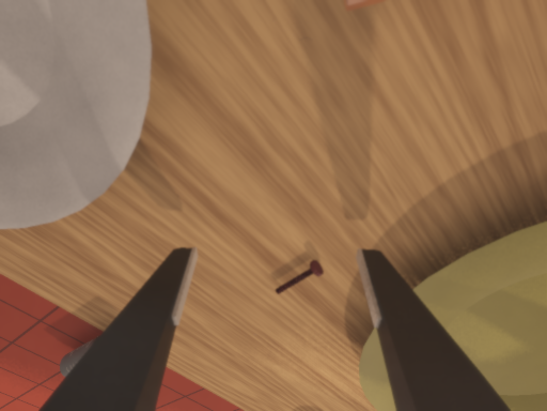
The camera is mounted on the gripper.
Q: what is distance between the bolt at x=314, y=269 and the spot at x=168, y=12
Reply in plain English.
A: Roughly 10.4 cm in a straight line.
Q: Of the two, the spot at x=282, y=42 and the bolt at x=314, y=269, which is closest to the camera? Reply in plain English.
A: Going with the spot at x=282, y=42.
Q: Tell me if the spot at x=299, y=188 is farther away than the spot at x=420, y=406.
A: yes
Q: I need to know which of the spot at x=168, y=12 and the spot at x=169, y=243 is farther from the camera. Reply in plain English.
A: The spot at x=169, y=243 is further away.
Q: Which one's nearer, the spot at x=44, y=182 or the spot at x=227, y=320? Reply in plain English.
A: The spot at x=44, y=182 is closer.
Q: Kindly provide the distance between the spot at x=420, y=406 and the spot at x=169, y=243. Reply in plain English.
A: The distance is about 10.6 cm.
